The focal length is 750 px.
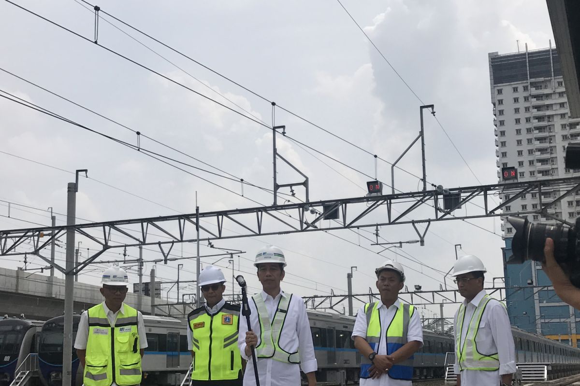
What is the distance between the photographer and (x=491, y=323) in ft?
19.6

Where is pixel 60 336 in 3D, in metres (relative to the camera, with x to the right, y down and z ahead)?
(-7.67, 4.78, 25.12)

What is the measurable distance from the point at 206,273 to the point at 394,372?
185 centimetres

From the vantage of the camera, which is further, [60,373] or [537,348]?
[537,348]

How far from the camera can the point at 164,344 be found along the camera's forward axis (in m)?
26.4

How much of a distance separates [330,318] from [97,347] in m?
22.9

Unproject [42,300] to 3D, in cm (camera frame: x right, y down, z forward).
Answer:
(-1369, 594, 4162)

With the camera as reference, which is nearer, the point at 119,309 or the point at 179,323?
the point at 119,309

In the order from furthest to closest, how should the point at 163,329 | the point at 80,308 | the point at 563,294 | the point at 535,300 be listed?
the point at 535,300 > the point at 80,308 > the point at 163,329 > the point at 563,294

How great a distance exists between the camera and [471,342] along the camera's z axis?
5.98m

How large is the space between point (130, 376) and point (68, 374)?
636 inches

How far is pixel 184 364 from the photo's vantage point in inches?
1085

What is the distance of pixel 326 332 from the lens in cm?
2822

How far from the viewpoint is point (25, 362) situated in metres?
26.0

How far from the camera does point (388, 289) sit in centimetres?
620

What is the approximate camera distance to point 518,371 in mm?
15273

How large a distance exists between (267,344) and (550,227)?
2.81 meters

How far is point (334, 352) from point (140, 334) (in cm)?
2268

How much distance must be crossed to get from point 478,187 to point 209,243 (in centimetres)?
1686

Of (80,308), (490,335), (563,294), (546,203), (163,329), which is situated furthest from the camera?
(80,308)

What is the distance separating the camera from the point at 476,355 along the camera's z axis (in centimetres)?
591

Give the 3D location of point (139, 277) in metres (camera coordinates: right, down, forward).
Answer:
(-10.08, 5.68, 50.44)
